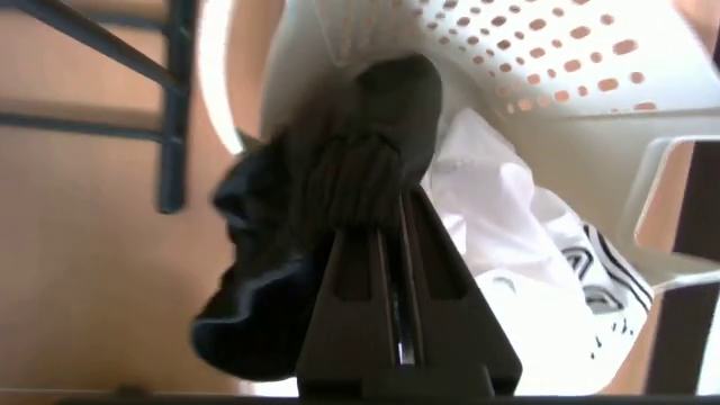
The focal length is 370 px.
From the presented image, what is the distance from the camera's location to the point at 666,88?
36.6 cm

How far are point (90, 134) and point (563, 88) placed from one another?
69.8 centimetres

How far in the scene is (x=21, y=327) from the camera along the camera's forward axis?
582mm

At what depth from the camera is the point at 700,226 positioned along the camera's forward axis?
0.708 metres

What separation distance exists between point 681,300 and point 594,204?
0.526 metres

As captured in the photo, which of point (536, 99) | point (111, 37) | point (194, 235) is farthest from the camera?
point (194, 235)

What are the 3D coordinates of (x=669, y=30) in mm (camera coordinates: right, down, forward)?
(295, -163, 342)

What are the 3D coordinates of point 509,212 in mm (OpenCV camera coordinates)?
(152, 9, 368)

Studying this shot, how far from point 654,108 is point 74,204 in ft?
2.617

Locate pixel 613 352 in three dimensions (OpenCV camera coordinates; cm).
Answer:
(22.3, 13.1, 31.6)

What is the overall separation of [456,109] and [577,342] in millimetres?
402

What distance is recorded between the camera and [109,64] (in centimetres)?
56.6

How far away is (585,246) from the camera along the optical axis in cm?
34.8

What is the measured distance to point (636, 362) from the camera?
75.7 cm

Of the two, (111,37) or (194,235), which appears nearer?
(111,37)

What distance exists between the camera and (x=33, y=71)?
1.811 feet

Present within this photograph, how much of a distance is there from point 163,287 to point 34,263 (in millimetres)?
200

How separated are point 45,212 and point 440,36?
66.9 centimetres

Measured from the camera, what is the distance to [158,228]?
0.600 m

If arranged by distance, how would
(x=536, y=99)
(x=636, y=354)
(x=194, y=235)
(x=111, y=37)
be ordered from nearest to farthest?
(x=111, y=37) < (x=536, y=99) < (x=194, y=235) < (x=636, y=354)

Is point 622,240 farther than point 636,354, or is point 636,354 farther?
point 636,354

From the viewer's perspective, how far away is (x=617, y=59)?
395 millimetres
